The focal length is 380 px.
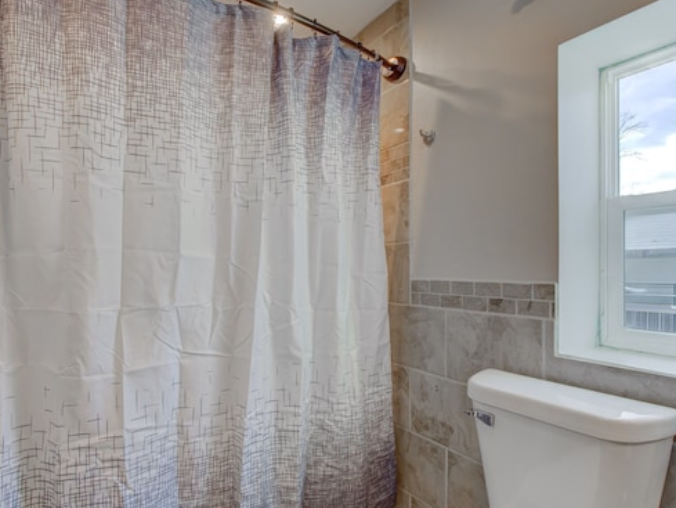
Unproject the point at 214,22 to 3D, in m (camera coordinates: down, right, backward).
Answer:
(-0.70, -0.38, -1.16)

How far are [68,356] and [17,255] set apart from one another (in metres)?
0.27

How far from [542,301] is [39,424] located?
4.39 ft

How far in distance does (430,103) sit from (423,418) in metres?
1.15

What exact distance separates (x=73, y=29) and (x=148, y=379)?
90cm

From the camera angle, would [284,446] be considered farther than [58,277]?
Yes

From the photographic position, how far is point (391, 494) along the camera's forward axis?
1451mm

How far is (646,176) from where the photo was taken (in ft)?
3.60

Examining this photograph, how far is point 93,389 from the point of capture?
2.96 feet

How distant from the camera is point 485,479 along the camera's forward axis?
3.48 ft

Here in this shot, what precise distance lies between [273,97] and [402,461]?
1.40m

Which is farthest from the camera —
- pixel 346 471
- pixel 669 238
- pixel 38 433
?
pixel 346 471

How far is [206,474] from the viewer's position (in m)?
1.08

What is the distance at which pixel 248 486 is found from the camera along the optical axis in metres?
1.10

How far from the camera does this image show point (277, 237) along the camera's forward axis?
1.19 m

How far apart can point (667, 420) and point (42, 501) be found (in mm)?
1426

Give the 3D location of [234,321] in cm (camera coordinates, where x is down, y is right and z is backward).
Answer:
(21, -32, -113)

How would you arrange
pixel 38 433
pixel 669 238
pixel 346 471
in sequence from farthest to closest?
pixel 346 471 → pixel 669 238 → pixel 38 433

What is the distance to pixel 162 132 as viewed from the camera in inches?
40.8

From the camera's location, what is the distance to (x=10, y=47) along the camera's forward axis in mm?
846

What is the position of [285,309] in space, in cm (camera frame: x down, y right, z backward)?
(18, -17, -119)

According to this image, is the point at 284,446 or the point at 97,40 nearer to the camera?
the point at 97,40
